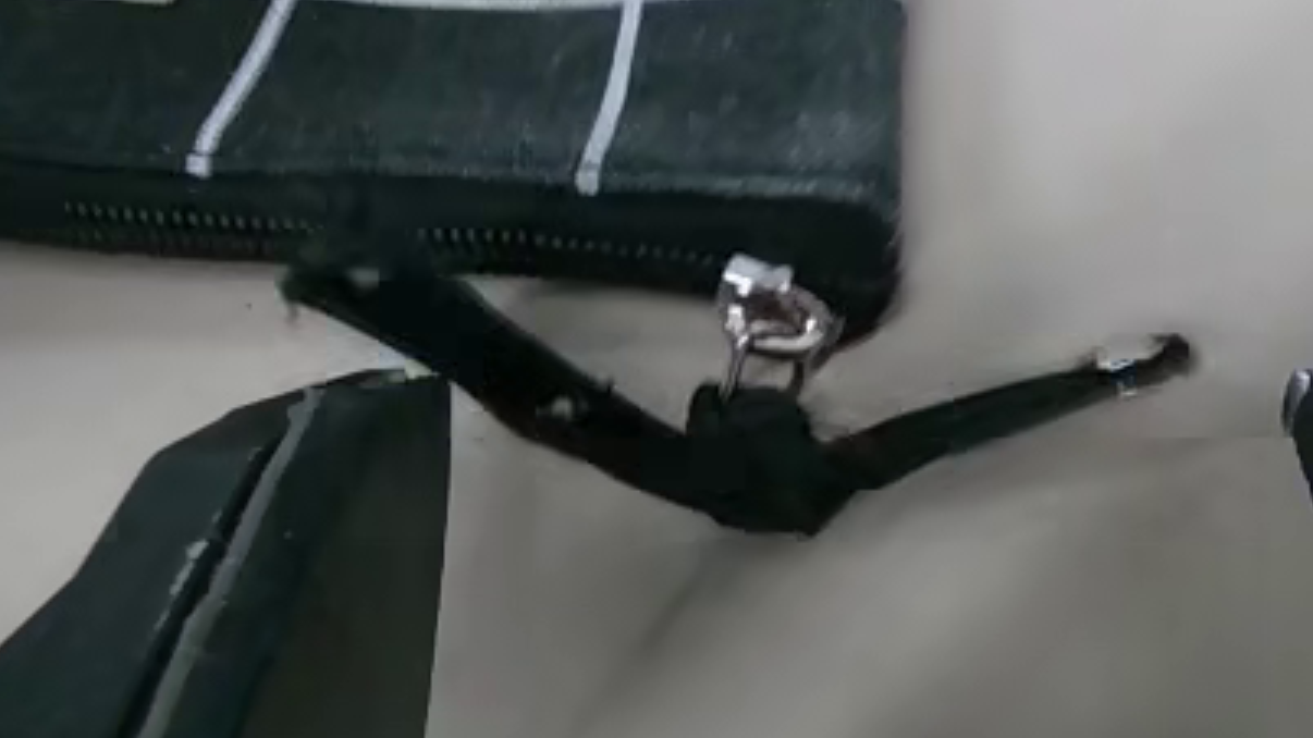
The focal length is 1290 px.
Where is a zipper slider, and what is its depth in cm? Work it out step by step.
Pixel: (765, 318)
Endpoints: (722, 320), (839, 326)
Size in pixels = sqrt((839 - 722)**2 + (326 - 320)**2) = 117 px
True size ~ 1.1 cm
Distance from the camera = focal length * true size / size in pixels = 1290 * 1.1 / 117 = 12.1 cm
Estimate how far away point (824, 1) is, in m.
0.137
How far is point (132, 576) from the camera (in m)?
0.063
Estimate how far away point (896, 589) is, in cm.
11.5
